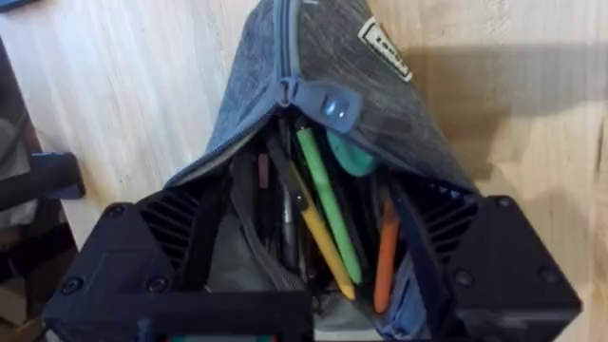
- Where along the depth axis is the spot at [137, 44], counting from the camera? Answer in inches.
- 10.8 inches.
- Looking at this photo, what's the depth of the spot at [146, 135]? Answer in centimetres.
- 29.5 centimetres.
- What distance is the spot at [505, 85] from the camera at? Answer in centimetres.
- 20.4 centimetres.
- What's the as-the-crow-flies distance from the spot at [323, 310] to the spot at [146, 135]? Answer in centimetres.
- 20.2 centimetres.
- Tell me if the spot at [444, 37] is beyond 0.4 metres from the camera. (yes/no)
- No.
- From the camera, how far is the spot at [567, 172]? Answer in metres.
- 0.206 metres.
